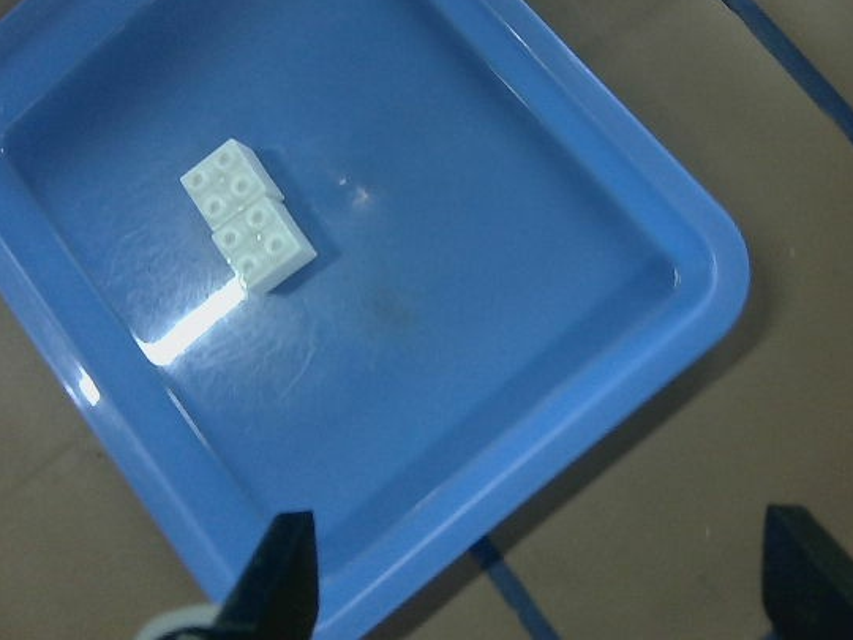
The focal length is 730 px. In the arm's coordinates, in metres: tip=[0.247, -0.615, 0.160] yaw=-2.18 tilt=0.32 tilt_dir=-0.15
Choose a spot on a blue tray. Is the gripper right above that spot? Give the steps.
Blue tray: at (522, 269)
Spot straight below the gripper: (564, 472)
Offset right in the picture ≈ -0.017 m
Offset up in the picture ≈ 0.086 m
Picture right, in the arm's axes = (cos(yaw), sin(yaw)) = (cos(-2.18), sin(-2.18)) = (-0.572, -0.820)
Picture up, in the arm's axes = (-sin(yaw), cos(yaw)) = (0.820, -0.572)
Move = offset right × picture right + offset up × picture up = -0.017 × (-0.572, -0.820) + 0.086 × (0.820, -0.572) = (0.080, -0.035) m
Goal = tip + move = (0.247, -0.615) + (0.080, -0.035) = (0.327, -0.650) m
Distance to move = √(0.080² + (-0.035)²) = 0.087 m
Lined up (within 0.02 m)? 0.087 ≥ 0.02, so no
